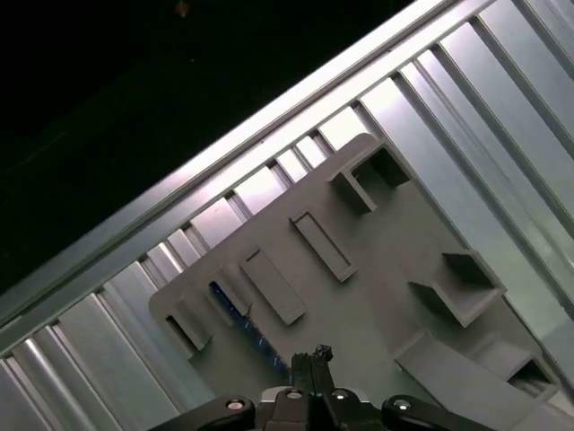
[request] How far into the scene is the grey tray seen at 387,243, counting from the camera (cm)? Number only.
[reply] 26.1
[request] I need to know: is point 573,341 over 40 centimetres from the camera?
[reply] No
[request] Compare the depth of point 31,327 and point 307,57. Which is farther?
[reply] point 307,57
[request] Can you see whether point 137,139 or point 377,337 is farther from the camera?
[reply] point 137,139
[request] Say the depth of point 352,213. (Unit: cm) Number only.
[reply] 26.2
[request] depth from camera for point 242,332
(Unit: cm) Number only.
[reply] 25.6
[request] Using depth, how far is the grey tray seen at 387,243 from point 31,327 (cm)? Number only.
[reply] 26.7
